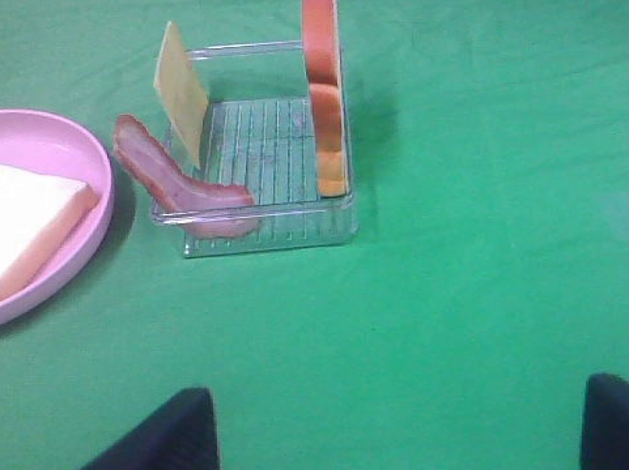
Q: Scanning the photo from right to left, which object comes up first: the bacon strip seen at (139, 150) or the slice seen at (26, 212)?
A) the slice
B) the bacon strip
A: B) the bacon strip
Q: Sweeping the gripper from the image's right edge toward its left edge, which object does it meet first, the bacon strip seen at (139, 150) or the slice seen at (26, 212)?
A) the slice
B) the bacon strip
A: B) the bacon strip
